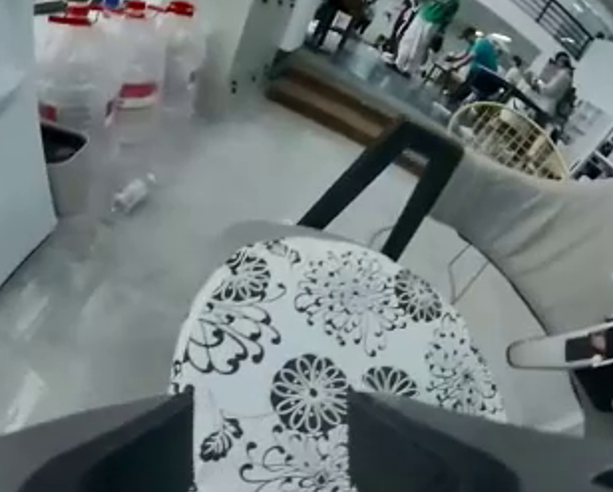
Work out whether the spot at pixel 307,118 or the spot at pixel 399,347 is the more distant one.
The spot at pixel 307,118
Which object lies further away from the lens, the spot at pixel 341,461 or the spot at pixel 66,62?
The spot at pixel 66,62
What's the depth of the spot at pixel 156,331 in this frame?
63.8 cm
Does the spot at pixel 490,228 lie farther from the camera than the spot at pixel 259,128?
No
